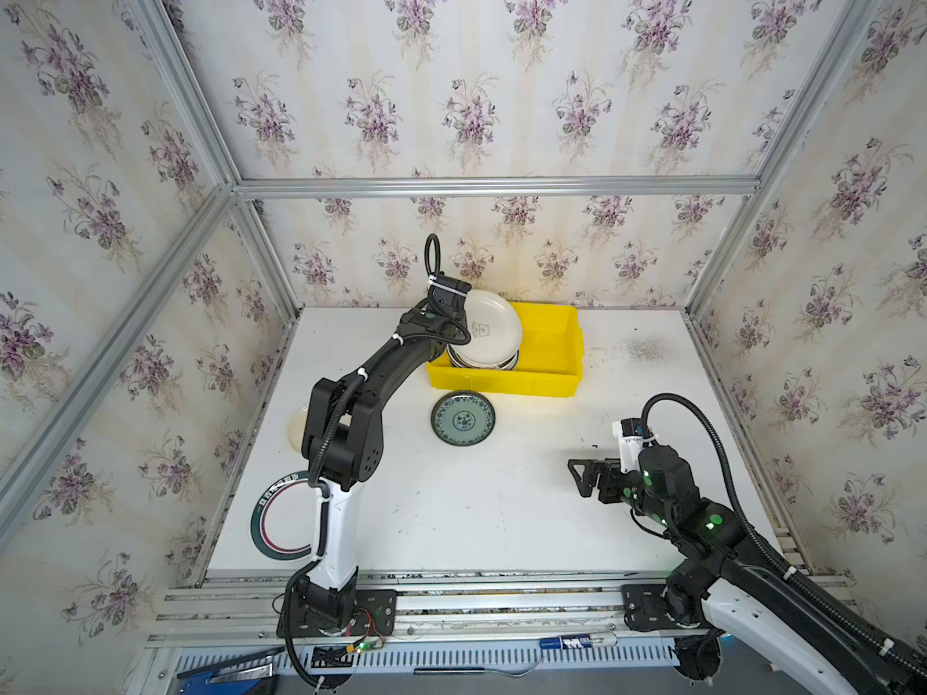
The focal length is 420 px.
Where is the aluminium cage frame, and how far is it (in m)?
(235, 191), 0.943 m
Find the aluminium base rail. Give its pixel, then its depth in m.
(452, 620), 0.738 m
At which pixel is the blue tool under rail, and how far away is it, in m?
(214, 680), 0.661 m
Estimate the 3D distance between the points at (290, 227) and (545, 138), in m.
0.684
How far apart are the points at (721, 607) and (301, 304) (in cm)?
119.9
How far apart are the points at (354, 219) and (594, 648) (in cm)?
106.1
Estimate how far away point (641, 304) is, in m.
1.290
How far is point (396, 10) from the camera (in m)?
0.785
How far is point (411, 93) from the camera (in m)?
0.886
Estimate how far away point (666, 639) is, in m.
0.724
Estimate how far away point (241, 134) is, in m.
0.936
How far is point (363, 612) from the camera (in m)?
0.733
